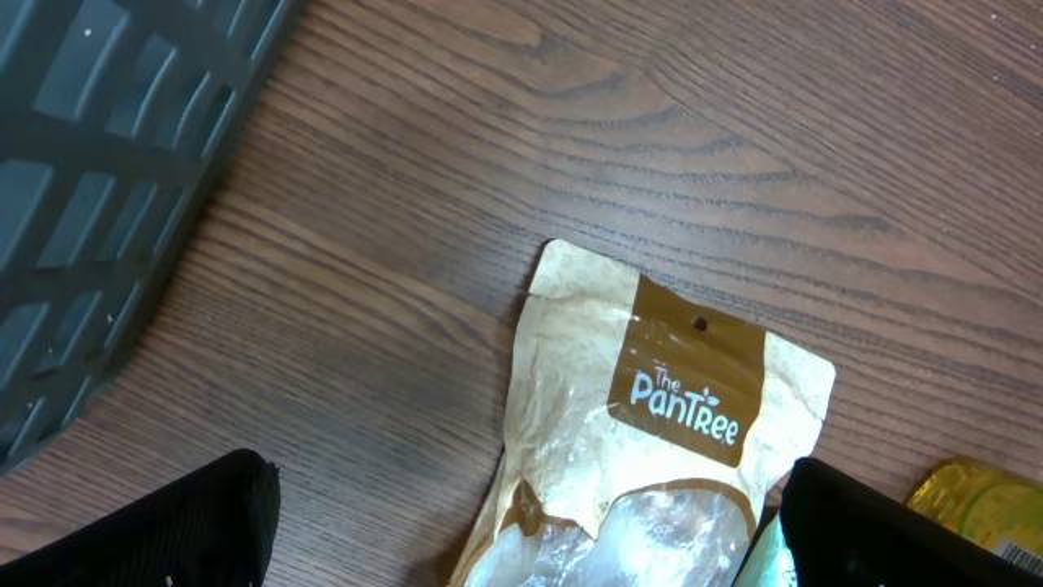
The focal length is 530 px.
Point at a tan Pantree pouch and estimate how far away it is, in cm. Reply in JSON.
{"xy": [668, 400], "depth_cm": 21.4}
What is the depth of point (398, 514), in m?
0.240
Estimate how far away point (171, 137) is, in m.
0.171
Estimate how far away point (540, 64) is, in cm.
22.9
